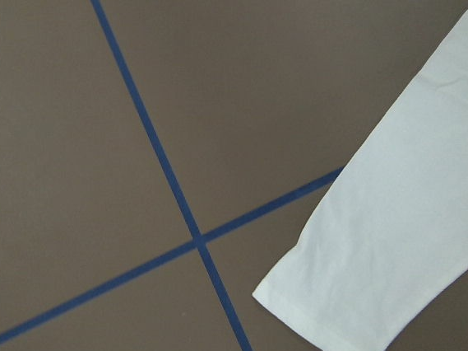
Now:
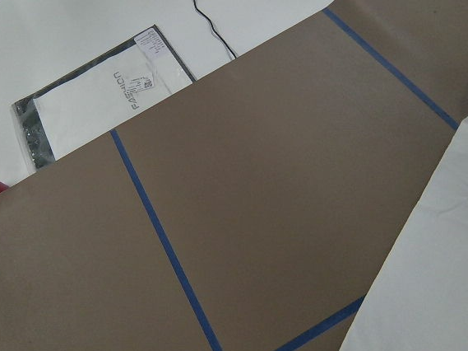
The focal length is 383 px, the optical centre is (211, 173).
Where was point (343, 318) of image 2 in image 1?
[318, 187]
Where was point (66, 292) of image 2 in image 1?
[20, 141]
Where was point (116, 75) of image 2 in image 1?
out of view
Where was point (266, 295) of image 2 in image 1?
[241, 158]
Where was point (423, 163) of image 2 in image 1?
[434, 30]
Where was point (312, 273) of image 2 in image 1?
[292, 140]
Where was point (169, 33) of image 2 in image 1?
out of view
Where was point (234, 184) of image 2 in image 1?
[217, 35]
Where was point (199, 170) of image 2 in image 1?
[178, 14]
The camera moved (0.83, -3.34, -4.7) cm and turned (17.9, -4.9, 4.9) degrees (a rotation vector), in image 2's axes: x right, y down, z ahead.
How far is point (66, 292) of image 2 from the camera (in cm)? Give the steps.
Same point in image 1: (20, 141)
Lens distortion: small
With the camera's turn undone = (20, 141) rotated by (-17.9, 4.9, -4.9) degrees = (58, 276)
Shift in y = 276 - 292 = -16 px
Pixels from centre = 276 - 173 = 103 px
Depth = (focal length * move down - pixels from centre * move ahead) / shift = (383 * (-3.34) - 103 * (-4.7)) / (-16) = (-1279.22 - (-484.1)) / (-16) = -795.12 / (-16) = 49.7 cm
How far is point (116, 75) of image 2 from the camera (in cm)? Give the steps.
Same point in image 1: out of view, so can't triangulate
Depth by eye ~ 81.0 cm
